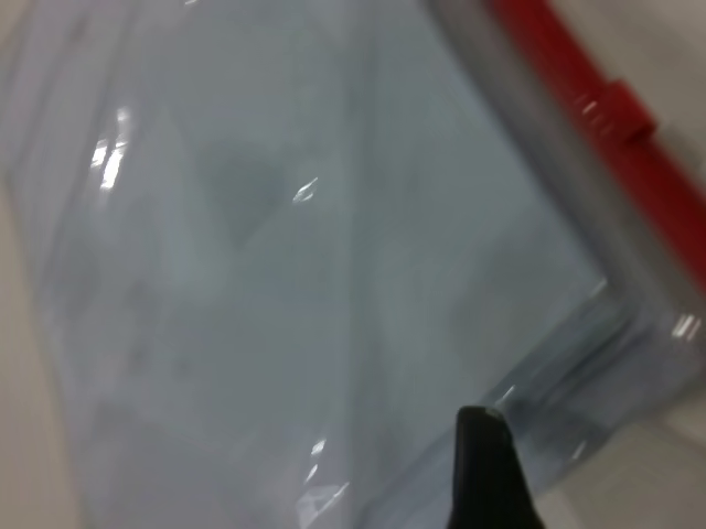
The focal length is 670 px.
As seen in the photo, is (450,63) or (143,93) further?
(143,93)

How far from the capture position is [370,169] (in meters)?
0.201

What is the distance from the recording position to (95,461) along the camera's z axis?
0.882 feet

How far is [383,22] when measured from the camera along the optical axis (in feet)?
0.664

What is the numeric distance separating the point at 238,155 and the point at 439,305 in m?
0.096

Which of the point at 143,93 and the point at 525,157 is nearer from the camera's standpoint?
the point at 525,157

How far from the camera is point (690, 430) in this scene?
0.142 meters

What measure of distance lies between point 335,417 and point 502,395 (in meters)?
0.055

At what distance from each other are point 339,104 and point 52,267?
16.6 cm

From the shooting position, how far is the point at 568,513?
0.500 feet

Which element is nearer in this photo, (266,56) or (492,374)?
(492,374)

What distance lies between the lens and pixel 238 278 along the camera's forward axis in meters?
0.230

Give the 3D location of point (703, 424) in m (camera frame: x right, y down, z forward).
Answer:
(0.074, 0.032, 0.140)

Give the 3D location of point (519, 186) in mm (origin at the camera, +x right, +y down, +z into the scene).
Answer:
(44, -21, 170)

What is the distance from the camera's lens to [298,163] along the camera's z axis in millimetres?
218

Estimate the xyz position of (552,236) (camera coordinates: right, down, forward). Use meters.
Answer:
(0.049, -0.008, 0.163)

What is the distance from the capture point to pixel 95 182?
286mm

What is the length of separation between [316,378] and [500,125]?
0.301 feet

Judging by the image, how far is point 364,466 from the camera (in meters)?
0.192

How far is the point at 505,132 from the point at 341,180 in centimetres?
5.4
